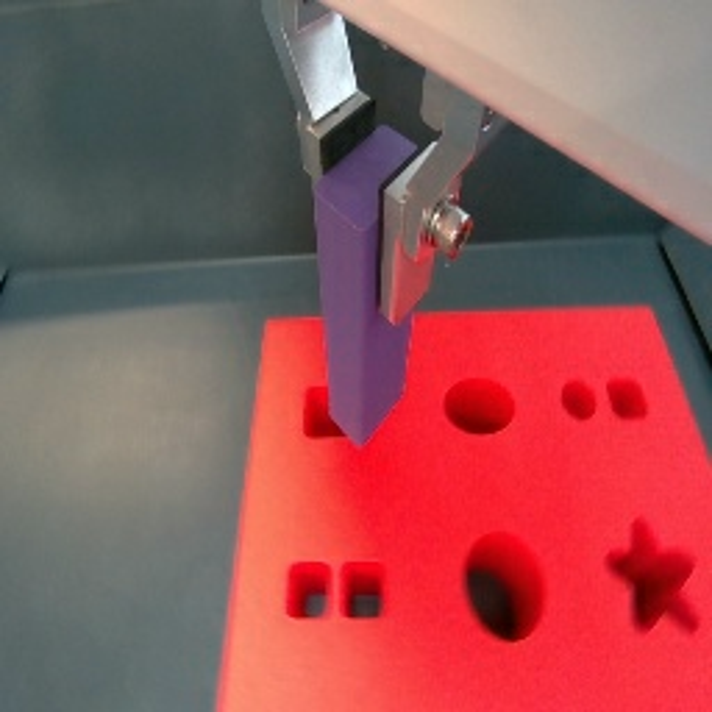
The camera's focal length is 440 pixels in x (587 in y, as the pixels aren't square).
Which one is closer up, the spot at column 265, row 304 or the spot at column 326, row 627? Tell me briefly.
The spot at column 326, row 627 is the nearer one.
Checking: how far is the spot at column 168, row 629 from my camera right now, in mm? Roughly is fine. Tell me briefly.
It's 240mm away.
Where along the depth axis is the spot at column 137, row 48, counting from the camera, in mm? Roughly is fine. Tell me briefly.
Its depth is about 278mm.
